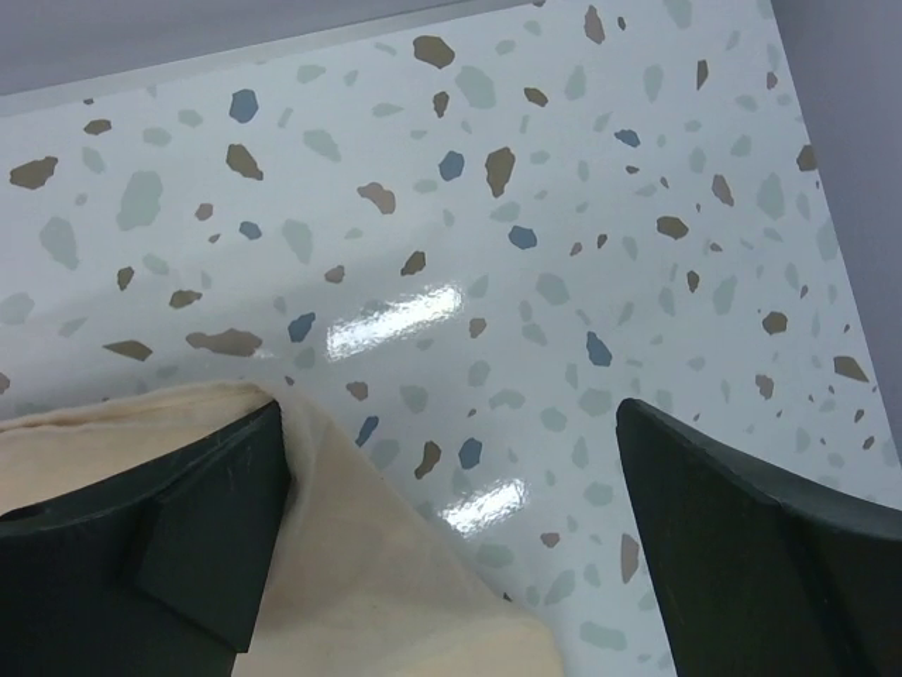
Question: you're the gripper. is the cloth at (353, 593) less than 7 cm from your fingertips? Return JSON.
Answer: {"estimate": false}

